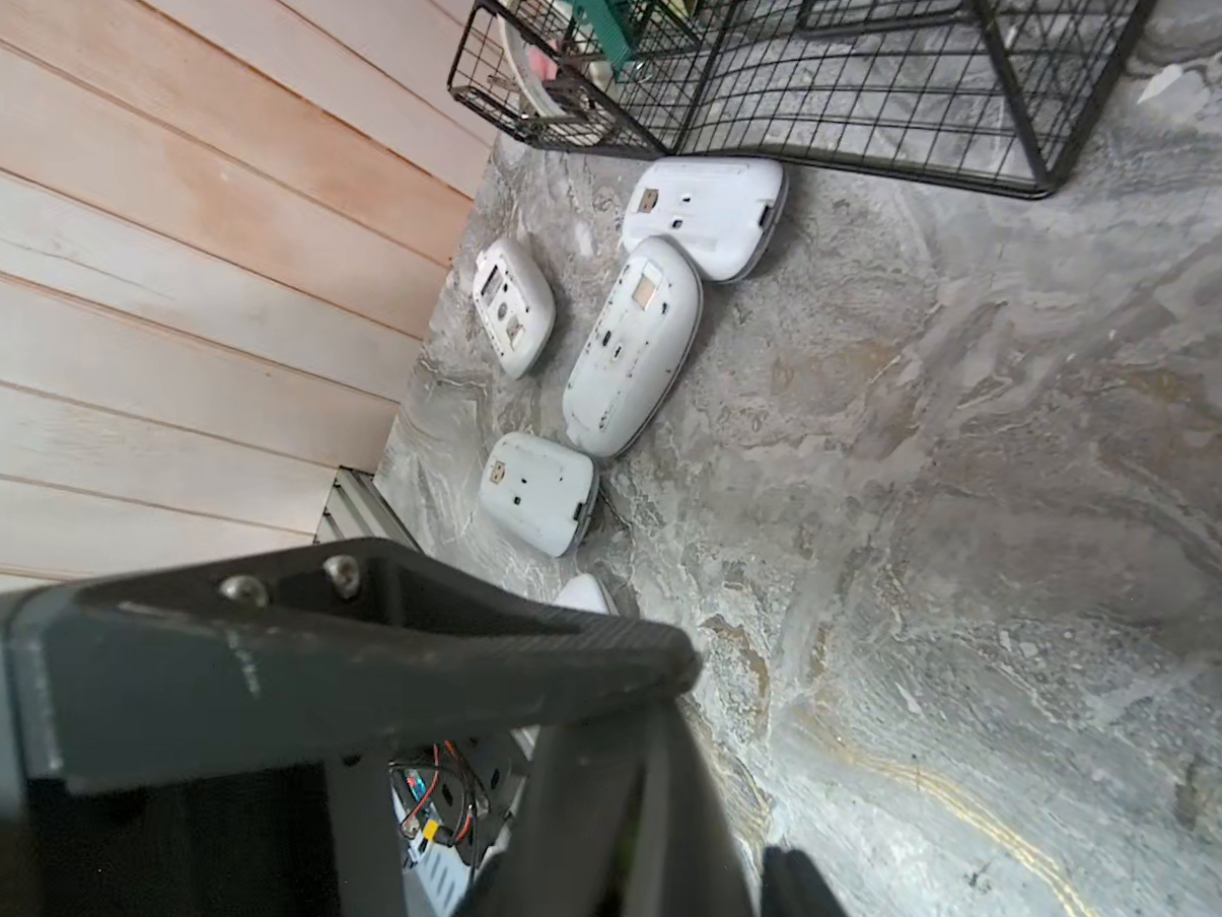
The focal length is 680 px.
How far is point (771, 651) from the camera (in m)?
0.286
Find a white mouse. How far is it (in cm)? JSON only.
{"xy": [623, 371], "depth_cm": 35.3}
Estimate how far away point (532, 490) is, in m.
0.392
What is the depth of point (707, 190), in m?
0.329
